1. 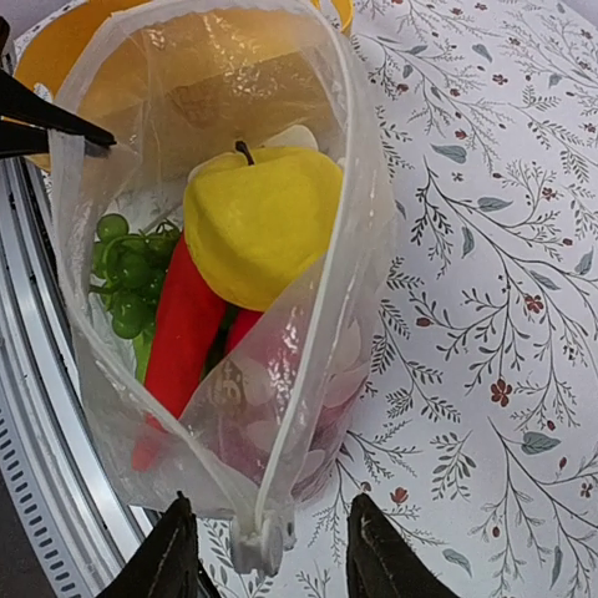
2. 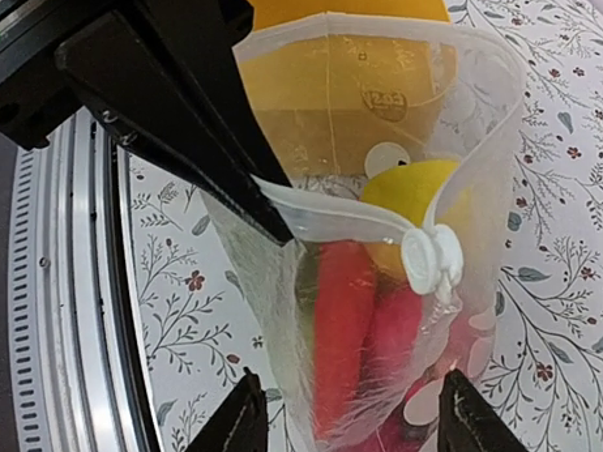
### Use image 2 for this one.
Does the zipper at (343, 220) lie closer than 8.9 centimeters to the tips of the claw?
yes

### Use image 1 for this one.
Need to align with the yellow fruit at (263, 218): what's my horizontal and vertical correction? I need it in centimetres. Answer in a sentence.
The in-plane displacement between the gripper axis and the yellow fruit at (263, 218) amounts to 0.1 centimeters left and 4.7 centimeters up.

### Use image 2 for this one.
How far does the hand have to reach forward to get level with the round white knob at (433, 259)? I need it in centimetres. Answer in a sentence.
The gripper's remaining advance to be level with the round white knob at (433, 259) is 1.2 centimeters.

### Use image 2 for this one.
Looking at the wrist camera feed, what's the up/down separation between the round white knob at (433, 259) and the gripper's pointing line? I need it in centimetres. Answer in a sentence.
Measured in the wrist cam image, the round white knob at (433, 259)'s vertical distance from the end effector's aim line is 2.9 centimeters up.

